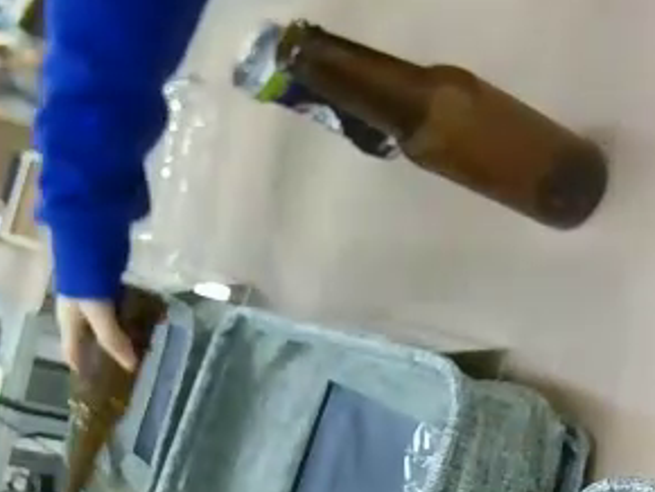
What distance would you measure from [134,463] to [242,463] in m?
0.312

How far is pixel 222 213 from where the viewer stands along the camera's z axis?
2.827 feet

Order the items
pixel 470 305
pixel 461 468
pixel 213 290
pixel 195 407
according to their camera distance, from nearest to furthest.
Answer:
1. pixel 461 468
2. pixel 470 305
3. pixel 195 407
4. pixel 213 290

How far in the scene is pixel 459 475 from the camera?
13.56 inches

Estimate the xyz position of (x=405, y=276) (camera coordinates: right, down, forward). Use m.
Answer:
(0.054, 0.021, 0.571)

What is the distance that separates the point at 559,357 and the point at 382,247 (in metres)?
0.198

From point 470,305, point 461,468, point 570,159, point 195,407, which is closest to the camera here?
point 461,468

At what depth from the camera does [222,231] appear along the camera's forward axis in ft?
2.790

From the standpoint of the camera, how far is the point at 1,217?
2.360 meters

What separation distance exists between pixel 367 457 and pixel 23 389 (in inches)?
74.07

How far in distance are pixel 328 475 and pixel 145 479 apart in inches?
13.15

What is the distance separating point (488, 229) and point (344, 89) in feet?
0.577

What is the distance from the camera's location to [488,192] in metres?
0.429

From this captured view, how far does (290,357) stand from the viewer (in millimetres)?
603

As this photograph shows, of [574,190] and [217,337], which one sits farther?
[217,337]

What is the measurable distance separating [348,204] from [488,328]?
0.207 meters

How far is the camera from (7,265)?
2412mm

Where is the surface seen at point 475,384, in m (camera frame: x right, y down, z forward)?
(0.066, 0.061, 0.360)

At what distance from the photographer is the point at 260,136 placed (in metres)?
0.835

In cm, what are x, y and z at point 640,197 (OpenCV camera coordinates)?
(16.6, -2.9, 41.7)

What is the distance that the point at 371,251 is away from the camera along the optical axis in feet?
2.018

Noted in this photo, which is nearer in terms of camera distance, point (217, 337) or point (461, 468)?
point (461, 468)

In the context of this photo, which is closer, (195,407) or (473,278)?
(473,278)
